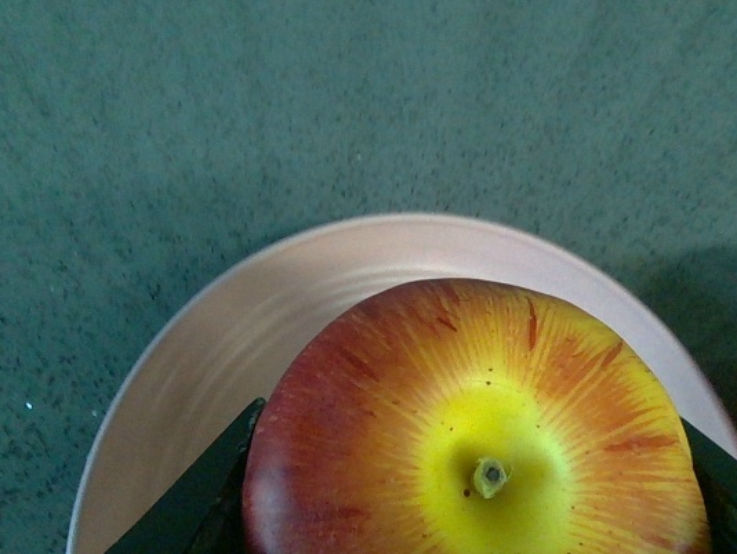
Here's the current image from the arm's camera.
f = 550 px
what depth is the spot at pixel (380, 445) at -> 69 mm
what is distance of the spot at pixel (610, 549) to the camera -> 64 mm
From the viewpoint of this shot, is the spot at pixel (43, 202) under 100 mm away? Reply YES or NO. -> NO
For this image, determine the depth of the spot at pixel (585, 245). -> 236 mm
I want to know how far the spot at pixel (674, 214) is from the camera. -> 247 mm
